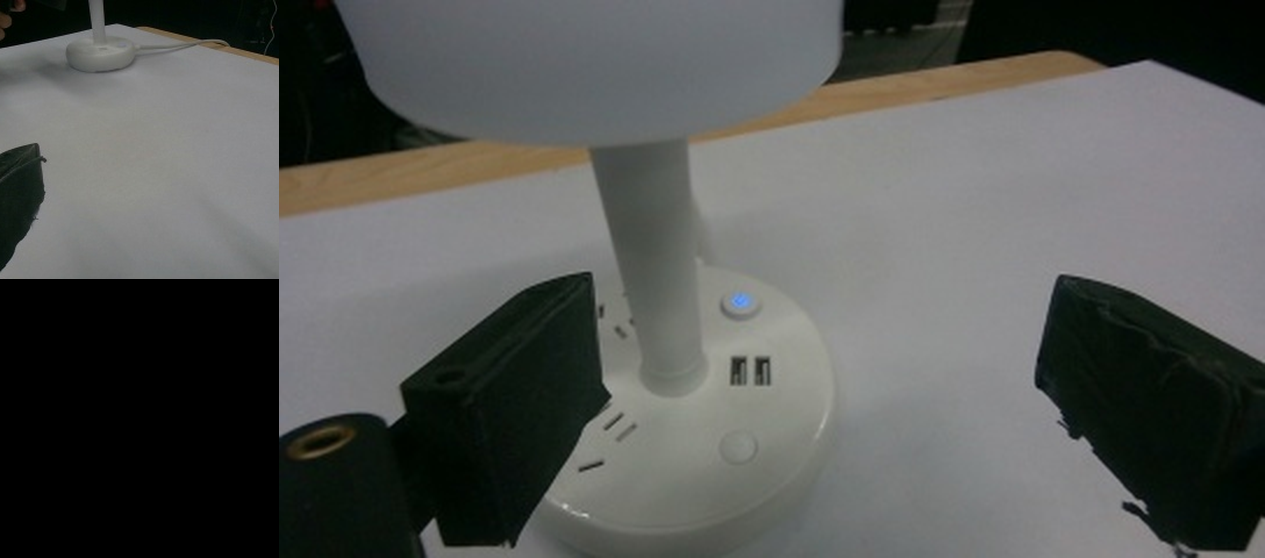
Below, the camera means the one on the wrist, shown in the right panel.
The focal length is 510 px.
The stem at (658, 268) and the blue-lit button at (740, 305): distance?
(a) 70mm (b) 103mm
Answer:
a
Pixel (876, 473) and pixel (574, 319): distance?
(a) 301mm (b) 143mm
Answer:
b
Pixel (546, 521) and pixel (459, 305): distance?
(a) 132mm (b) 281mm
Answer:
a
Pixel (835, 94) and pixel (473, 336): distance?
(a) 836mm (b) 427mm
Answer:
b
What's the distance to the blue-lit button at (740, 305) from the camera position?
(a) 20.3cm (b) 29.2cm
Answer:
a
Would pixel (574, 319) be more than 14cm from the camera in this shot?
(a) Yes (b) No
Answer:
b
